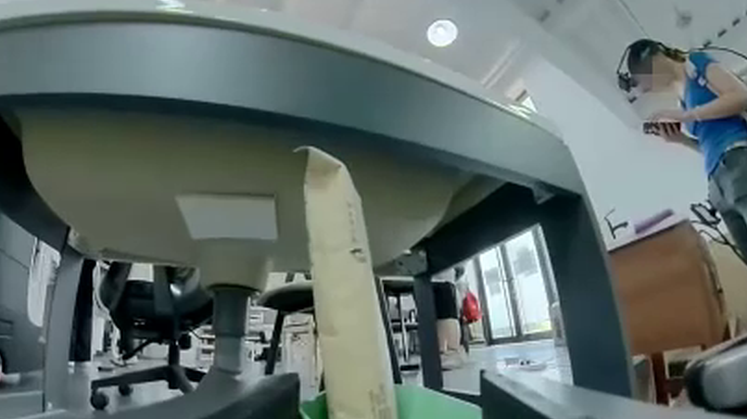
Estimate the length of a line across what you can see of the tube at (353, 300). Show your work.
Actual size ≈ 2.6 cm
Endpoints: (315, 307), (377, 297)
Apparent size = √((377 - 315)² + (307 - 297)²) = 63 px
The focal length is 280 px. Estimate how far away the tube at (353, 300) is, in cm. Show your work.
Depth = focal length × actual size / apparent size = 280 × 2.6 / 63 = 11.6 cm
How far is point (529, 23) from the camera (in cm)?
168.9
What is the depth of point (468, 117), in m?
0.22
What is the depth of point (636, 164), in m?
2.65
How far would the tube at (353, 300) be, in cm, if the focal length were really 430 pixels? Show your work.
Depth = focal length × actual size / apparent size = 430 × 2.6 / 63 = 17.7 cm
